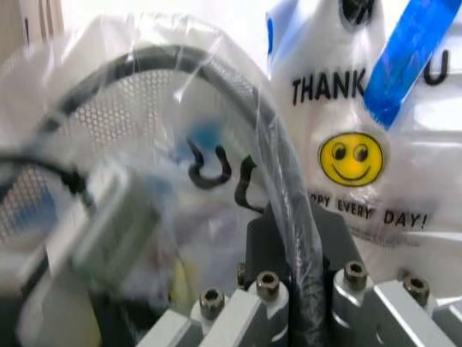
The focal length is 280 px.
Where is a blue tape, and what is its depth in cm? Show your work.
Location: (423, 25)
Opposite edges: (387, 43), (424, 64)
Span in pixels = sqrt((424 - 387)^2 + (64 - 43)^2) = 43 px
Actual span: about 4.8 cm
Distance = focal length * actual span / span in pixels = 280 * 4.8 / 43 = 31.3 cm
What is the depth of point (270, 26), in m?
0.395
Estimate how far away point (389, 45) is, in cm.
34.5
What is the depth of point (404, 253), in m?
0.363
